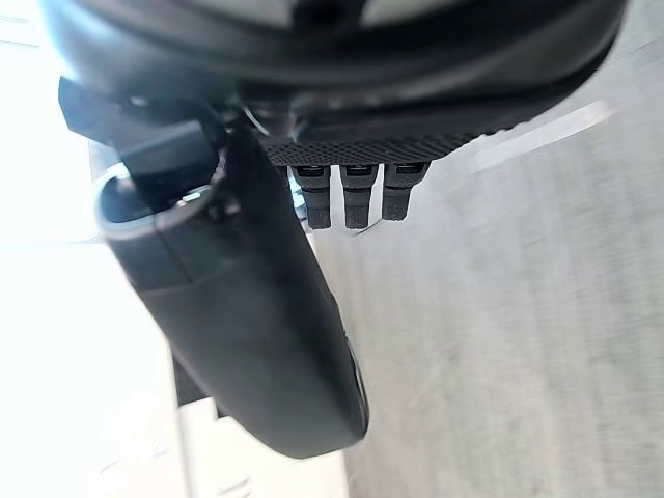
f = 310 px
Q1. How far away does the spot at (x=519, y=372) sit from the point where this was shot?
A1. ~744 mm

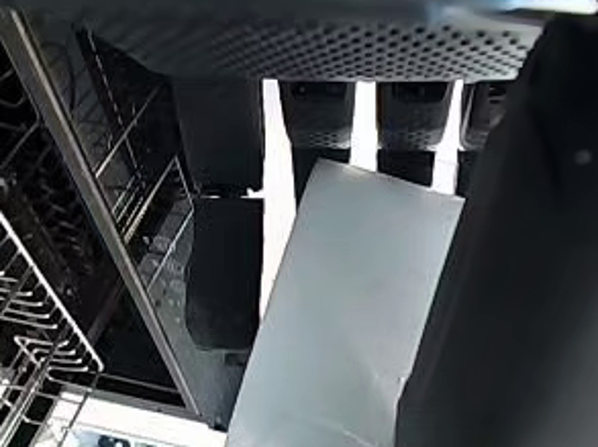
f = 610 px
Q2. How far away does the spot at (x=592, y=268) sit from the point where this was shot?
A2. ~42 mm

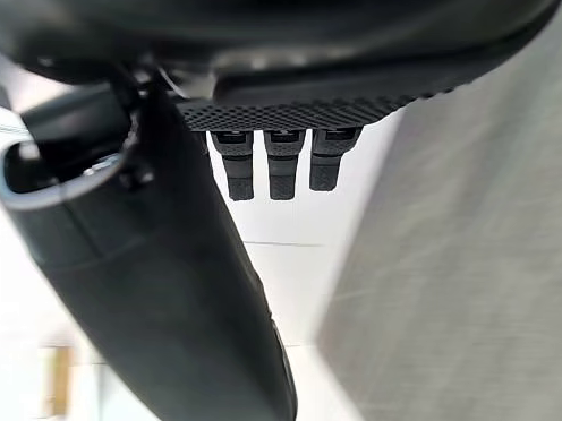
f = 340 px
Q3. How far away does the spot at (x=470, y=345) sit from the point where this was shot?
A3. ~748 mm

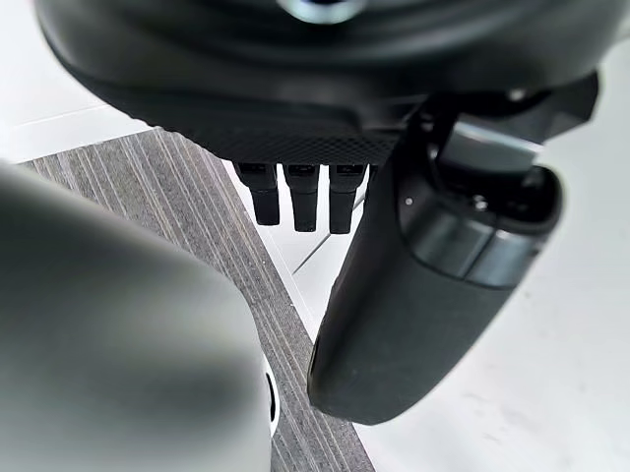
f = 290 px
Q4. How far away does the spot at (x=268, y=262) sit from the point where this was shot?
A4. ~647 mm

